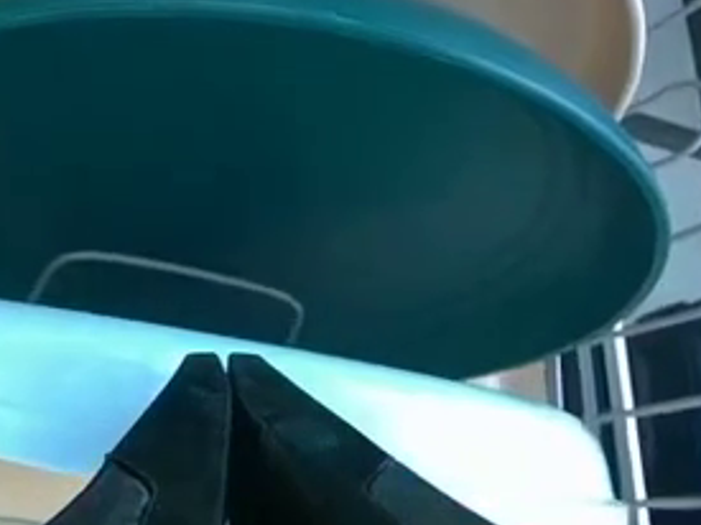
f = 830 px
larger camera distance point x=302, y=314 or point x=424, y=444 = point x=302, y=314
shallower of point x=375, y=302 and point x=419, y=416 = point x=419, y=416
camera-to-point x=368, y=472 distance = 7.4 centimetres
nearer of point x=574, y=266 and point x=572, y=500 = point x=572, y=500
